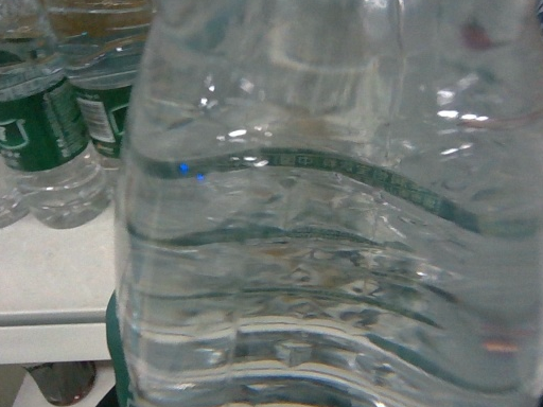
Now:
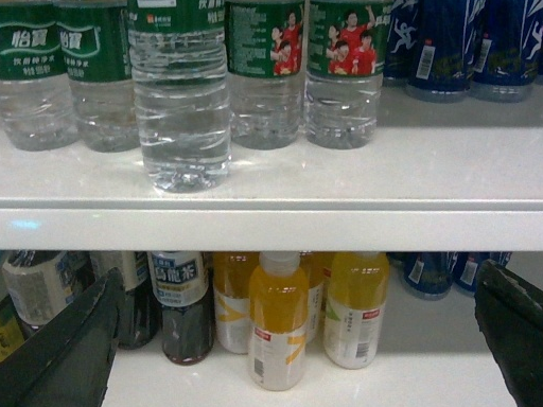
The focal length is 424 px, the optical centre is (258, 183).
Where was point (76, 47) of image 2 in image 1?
[2, 139]
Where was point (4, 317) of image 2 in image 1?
hidden
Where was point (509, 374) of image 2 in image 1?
on the gripper
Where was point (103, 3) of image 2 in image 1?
[21, 93]
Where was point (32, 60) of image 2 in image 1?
out of view
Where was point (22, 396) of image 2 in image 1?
on the gripper
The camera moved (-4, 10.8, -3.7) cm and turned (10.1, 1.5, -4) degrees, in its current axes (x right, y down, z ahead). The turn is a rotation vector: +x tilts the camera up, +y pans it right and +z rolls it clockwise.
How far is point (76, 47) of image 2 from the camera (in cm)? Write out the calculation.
In image 1: (2, 139)
Lens distortion: small
Without the rotation = (2, 139) rotated by (-10.1, -1.5, 4) degrees = (-11, 195)
Shift in y = 195 - 47 = 148 px
Pixels from centre = 195 - 183 = 12 px
Depth = (focal length · move down - pixels from centre · move ahead) / shift = (424 · 10.8 - 12 · (-3.7)) / 148 = (4579.2 - (-44.4)) / 148 = 4623.6 / 148 = 31.2 cm
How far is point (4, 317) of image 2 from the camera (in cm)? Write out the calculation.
In image 1: hidden, so can't triangulate
Depth ≈ 56.2 cm
